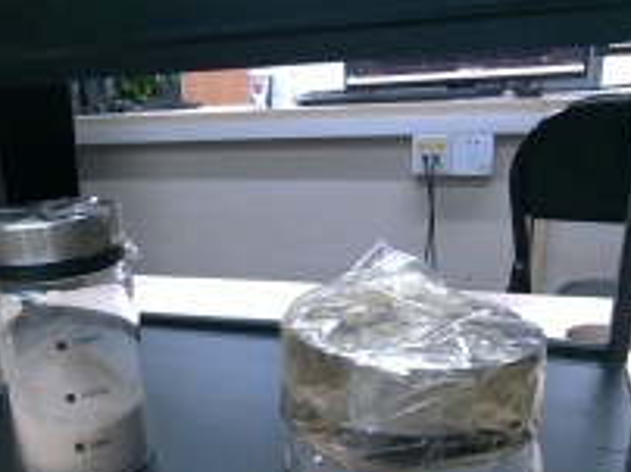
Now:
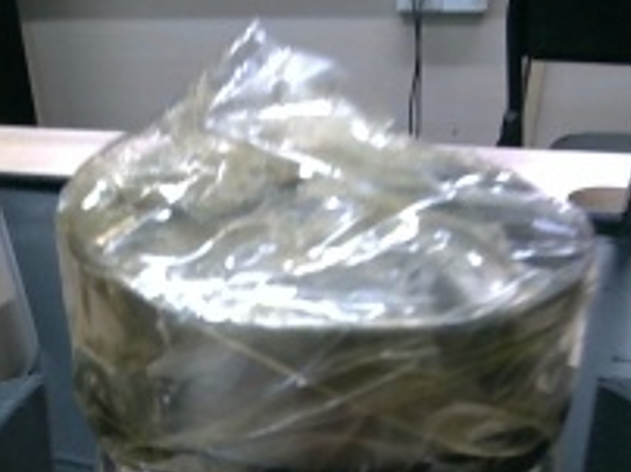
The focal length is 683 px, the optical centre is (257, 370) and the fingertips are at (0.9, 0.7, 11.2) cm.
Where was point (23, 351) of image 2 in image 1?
[147, 439]
